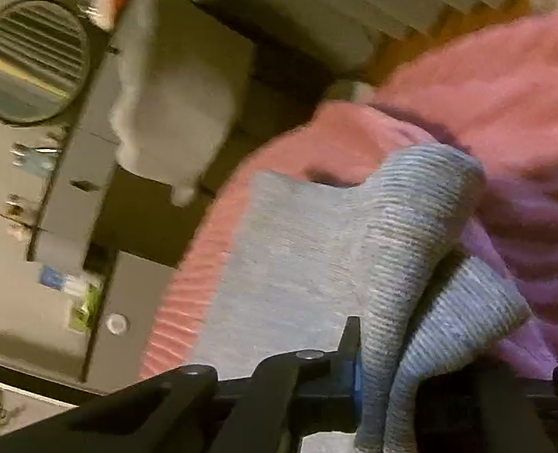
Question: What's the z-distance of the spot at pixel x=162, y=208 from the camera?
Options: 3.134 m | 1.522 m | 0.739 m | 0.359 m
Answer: 1.522 m

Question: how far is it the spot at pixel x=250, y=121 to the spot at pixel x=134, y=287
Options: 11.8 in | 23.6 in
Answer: 23.6 in

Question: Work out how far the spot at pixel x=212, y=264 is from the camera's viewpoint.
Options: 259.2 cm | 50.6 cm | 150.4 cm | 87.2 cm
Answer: 50.6 cm

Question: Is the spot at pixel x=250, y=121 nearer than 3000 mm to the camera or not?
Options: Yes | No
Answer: Yes

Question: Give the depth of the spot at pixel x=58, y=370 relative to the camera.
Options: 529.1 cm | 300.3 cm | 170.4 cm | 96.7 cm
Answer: 170.4 cm

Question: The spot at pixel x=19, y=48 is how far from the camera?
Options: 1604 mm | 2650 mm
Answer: 1604 mm

